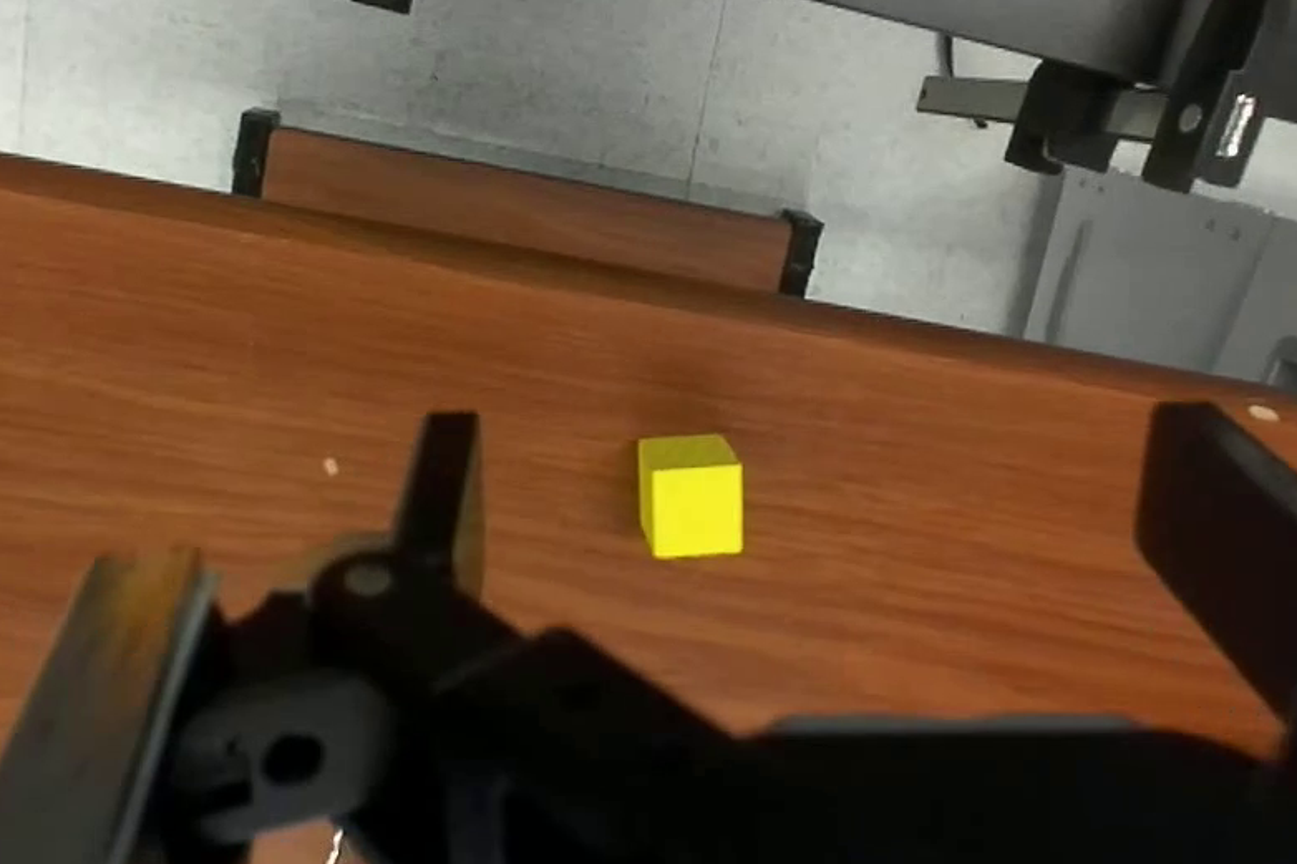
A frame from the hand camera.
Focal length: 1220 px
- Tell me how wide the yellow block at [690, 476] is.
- 3.4 cm
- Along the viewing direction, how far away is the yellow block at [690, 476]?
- 39.9 cm
